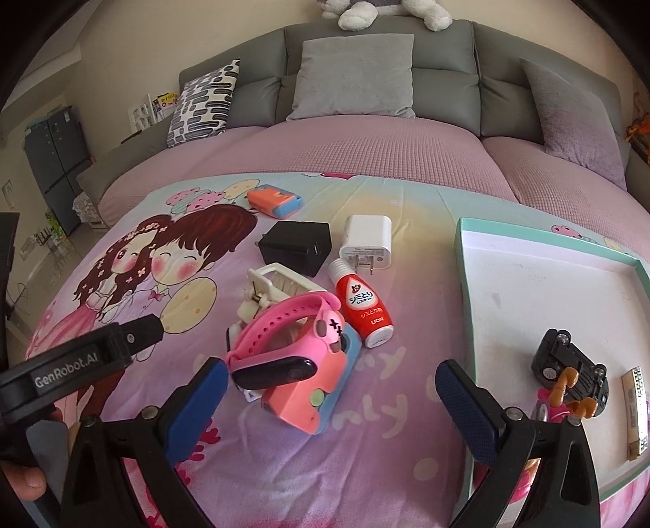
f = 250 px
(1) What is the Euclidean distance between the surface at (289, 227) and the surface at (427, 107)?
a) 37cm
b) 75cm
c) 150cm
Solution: b
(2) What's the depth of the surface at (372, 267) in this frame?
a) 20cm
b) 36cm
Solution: a
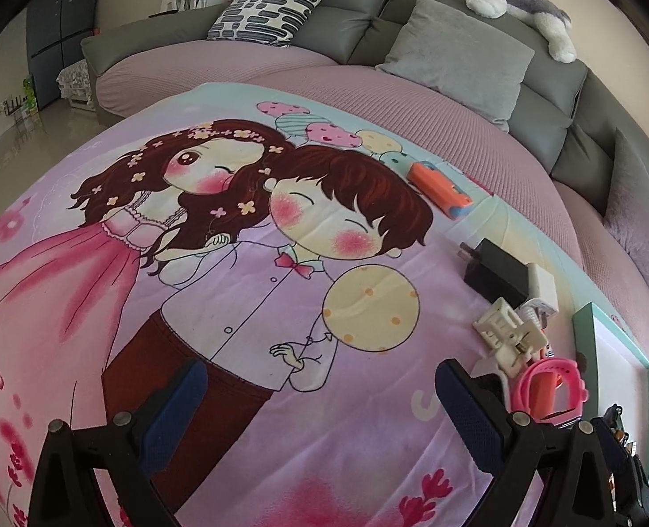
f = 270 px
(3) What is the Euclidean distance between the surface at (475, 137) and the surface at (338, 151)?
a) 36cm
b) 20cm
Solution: a
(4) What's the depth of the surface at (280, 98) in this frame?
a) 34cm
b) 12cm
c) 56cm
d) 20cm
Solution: a
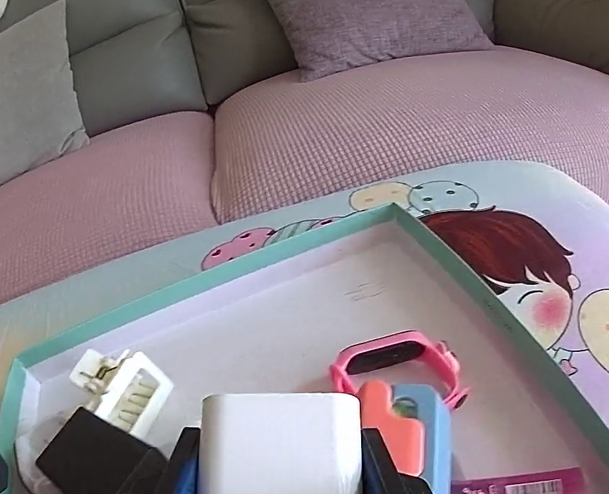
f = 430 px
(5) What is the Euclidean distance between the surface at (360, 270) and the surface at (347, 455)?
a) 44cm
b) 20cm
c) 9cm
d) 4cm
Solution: b
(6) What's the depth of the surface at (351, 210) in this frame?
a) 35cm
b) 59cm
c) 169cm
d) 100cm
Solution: a
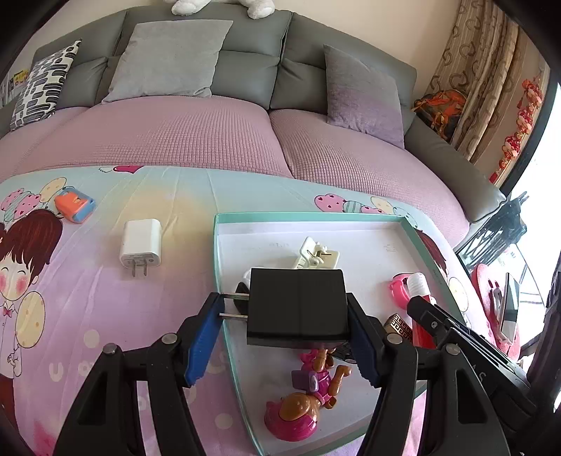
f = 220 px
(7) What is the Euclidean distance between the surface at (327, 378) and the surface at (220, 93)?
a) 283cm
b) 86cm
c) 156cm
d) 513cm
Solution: b
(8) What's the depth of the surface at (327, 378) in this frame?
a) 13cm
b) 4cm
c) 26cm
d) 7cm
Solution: a
